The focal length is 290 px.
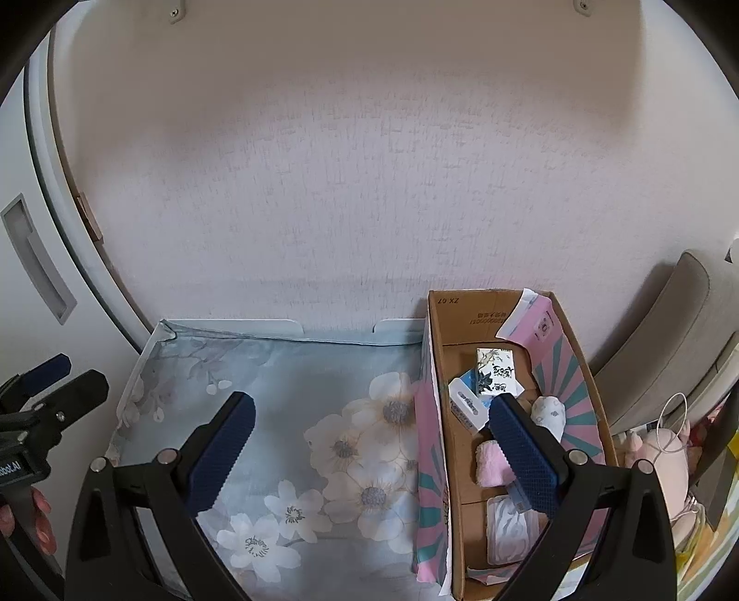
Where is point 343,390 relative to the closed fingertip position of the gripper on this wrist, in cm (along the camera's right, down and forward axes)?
(-3.7, 6.5, 22.0)

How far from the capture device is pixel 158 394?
33.5cm

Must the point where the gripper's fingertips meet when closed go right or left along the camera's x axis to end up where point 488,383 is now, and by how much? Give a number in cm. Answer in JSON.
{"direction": "right", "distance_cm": 12.7}

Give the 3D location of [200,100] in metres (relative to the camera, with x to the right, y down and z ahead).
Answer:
(-0.175, -0.214, 0.189)

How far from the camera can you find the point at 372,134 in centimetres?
22.6

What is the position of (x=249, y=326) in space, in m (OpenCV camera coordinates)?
(-0.189, 0.025, 0.409)

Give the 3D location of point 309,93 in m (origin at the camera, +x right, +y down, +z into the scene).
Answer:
(-0.057, -0.196, 0.198)

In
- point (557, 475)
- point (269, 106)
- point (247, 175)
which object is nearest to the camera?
point (557, 475)

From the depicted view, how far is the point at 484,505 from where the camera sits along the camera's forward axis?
0.761ft

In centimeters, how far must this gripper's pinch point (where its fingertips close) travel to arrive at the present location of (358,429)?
21.1

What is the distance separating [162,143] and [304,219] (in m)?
0.21

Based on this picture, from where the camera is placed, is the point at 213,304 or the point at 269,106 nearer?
the point at 269,106

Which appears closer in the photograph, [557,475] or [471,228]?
[557,475]

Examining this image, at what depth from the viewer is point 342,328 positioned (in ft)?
1.34

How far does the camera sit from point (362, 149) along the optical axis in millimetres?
236

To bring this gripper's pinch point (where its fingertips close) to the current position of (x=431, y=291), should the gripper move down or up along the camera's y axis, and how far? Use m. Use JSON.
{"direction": "up", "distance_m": 0.057}

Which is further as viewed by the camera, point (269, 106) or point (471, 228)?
point (471, 228)

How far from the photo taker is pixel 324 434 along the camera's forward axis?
0.31 metres

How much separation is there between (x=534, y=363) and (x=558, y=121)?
11.74 inches

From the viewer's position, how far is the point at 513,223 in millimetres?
277

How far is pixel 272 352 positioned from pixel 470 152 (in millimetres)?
360

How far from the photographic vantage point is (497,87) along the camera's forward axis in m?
0.18

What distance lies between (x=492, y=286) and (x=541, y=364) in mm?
121

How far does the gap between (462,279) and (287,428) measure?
0.924 ft

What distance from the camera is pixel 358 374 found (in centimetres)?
36.5

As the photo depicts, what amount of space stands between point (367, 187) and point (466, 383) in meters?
0.24

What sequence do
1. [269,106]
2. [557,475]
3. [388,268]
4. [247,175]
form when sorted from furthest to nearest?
[388,268], [247,175], [269,106], [557,475]
